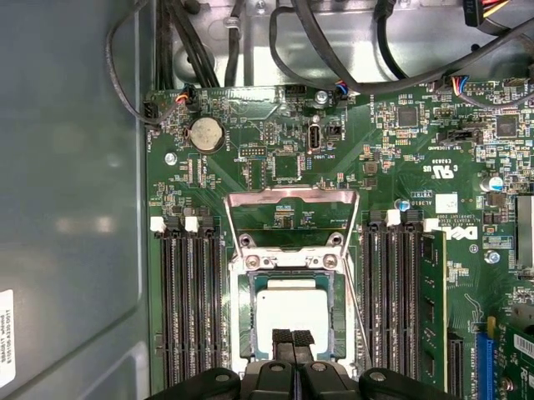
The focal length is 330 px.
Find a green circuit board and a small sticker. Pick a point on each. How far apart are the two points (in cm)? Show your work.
Green circuit board: at (418, 146), depth ≈ 19.9 cm
Small sticker: at (445, 202), depth ≈ 19.8 cm
Difference across the image ≈ 3.8 cm
Depth difference = 19.9 − 19.8 = 0.1 cm
Straight-line distance = √(difference across the image² + depth difference²) = √(3.8² + 0.1²) = 3.8 cm
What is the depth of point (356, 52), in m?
0.213
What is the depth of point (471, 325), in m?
0.198
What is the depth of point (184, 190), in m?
0.208
